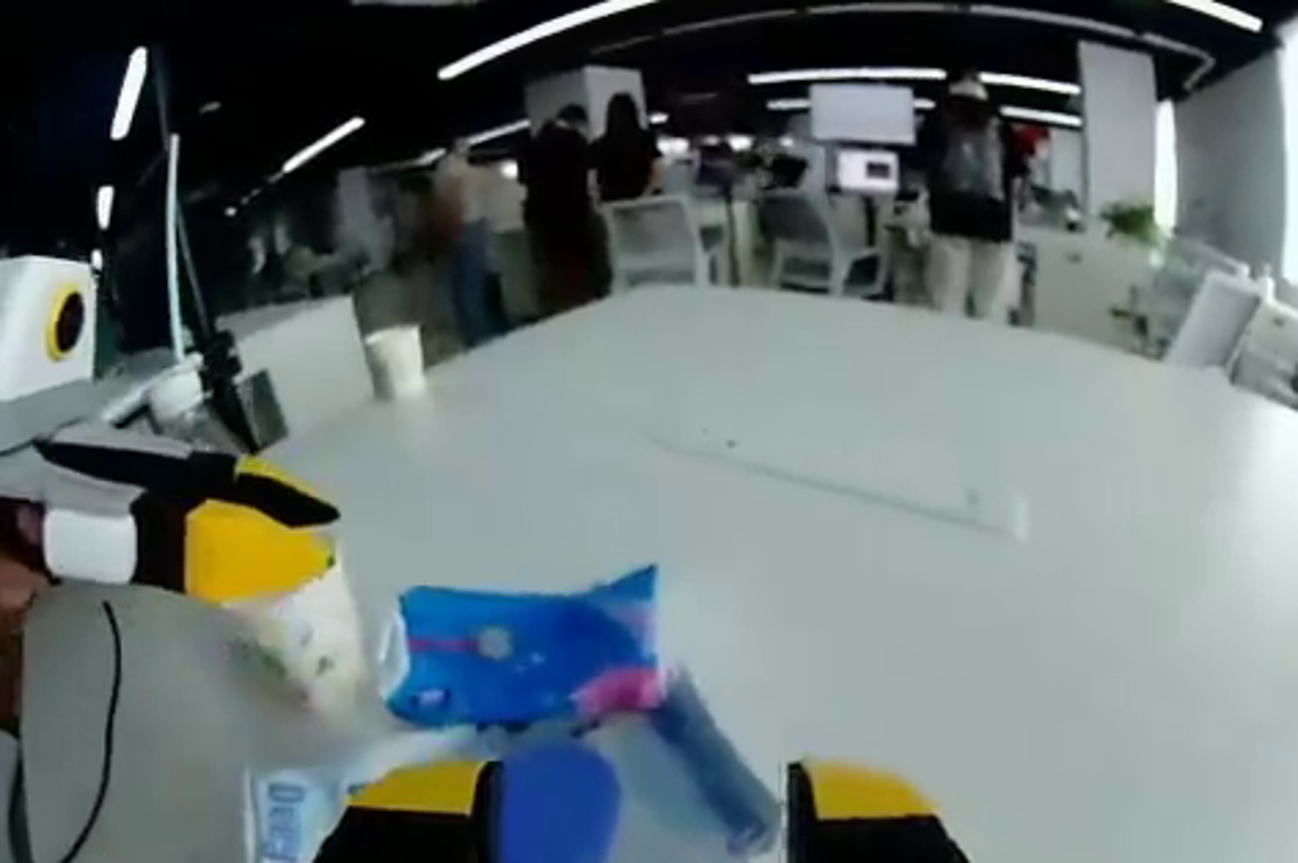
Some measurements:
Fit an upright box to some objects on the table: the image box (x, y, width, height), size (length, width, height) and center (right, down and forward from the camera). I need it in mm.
1. clear blue plastic package: [382, 566, 281, 160], [134, 58, 41], [-61, 105, 247] mm

